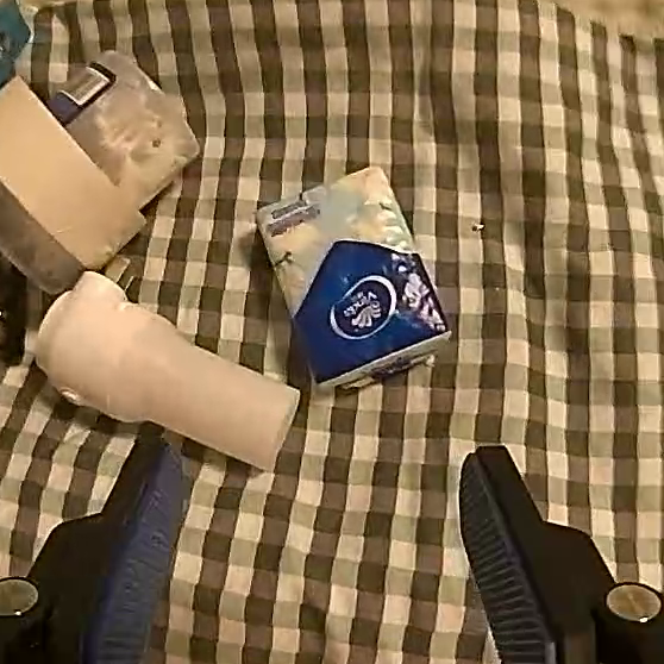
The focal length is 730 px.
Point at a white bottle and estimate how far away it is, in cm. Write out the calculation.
Pixel: (163, 382)
Edge pixels: (46, 314), (278, 451)
Apparent span = √((278 − 46)² + (451 − 314)²) = 269 px
Physical span ≈ 9.8 cm
Distance from the camera = focal length × physical span ÷ apparent span = 730 × 9.8 ÷ 269 = 26.6 cm
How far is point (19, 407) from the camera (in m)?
0.27
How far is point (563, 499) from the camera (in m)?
0.24
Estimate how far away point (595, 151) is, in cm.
27.7
